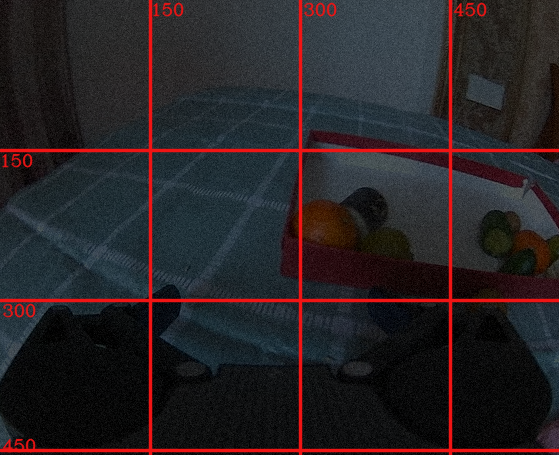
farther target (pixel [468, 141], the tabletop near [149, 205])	pixel [468, 141]
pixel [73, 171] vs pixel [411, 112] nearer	pixel [73, 171]
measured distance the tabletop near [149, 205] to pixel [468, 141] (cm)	57
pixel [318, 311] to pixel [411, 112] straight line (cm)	59
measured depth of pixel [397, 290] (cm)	17
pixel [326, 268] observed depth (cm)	17
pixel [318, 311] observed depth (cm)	16
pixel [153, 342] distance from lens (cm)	7
